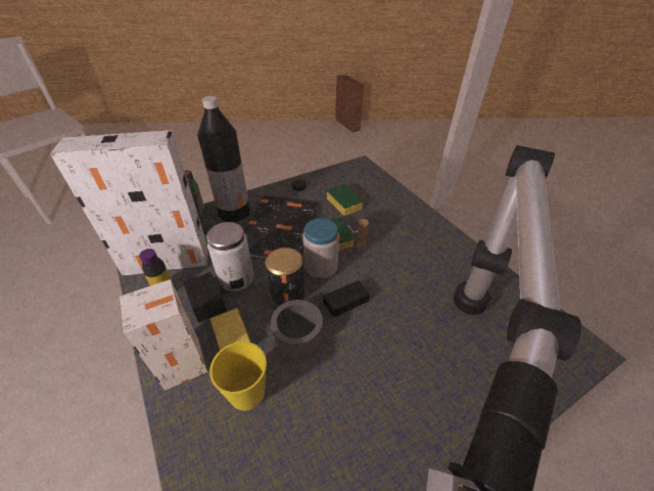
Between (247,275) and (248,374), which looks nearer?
(248,374)

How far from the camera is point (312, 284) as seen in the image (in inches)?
30.99

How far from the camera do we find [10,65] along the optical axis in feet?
6.29

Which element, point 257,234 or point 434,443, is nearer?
point 434,443

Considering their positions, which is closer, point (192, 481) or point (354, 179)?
point (192, 481)

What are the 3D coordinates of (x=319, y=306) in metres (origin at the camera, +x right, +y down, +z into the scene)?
(-0.016, 0.129, 0.745)

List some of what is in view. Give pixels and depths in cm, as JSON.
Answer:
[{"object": "box", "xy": [204, 297], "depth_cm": 69.8}, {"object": "block", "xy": [345, 298], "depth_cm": 72.9}, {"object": "can", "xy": [285, 275], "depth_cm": 66.9}]

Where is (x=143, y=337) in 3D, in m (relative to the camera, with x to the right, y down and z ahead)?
(-0.266, 0.132, 0.506)

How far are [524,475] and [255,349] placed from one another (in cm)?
40.0

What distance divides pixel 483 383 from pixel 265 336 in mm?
414

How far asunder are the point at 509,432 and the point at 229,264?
1.814 ft

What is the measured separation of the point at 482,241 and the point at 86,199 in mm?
745

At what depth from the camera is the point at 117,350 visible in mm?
1490

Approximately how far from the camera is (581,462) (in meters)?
1.21

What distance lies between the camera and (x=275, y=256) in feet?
2.29

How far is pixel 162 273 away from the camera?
2.351ft

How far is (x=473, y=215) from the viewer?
218.0cm

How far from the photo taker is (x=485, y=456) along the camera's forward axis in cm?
28.5
